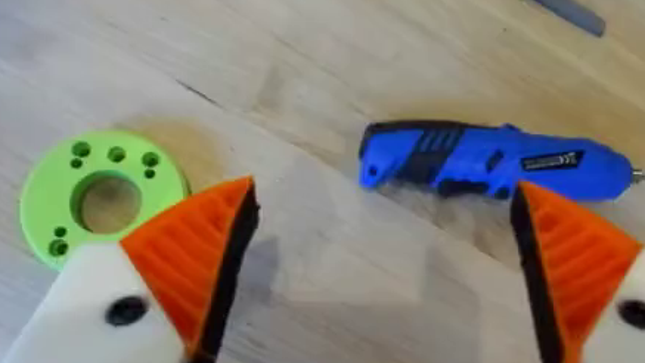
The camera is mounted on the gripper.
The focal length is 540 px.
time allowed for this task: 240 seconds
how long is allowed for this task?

240 seconds

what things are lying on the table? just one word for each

disc, screwdriver, rod

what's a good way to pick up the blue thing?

grip it around the middle of its body and keep clear of the metal tip.

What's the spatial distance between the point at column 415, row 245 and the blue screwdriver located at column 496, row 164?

Approximately 80 mm

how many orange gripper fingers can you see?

there are two orange gripper fingers.

